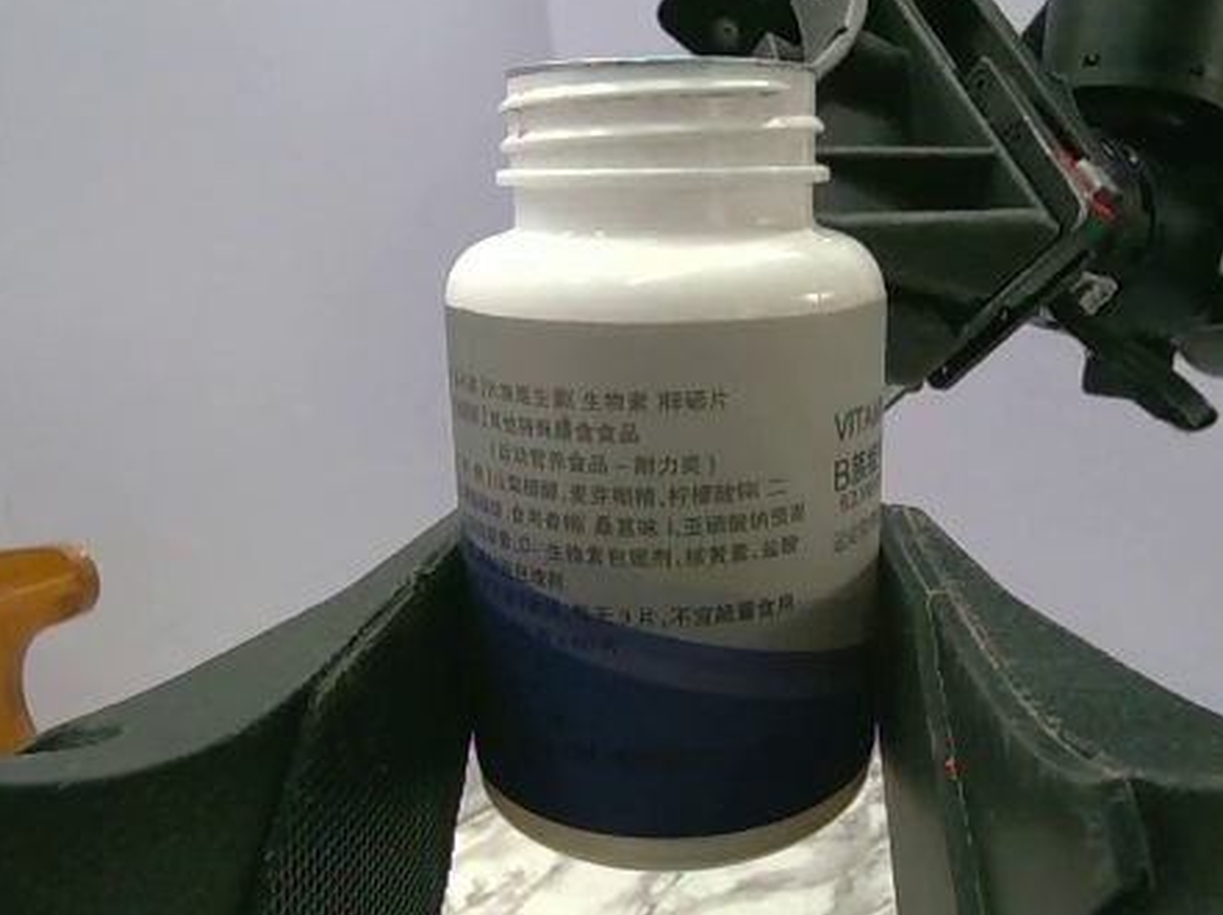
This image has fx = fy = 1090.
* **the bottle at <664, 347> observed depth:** 104 mm.
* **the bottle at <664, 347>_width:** 46 mm.
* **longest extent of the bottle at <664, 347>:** 84 mm.
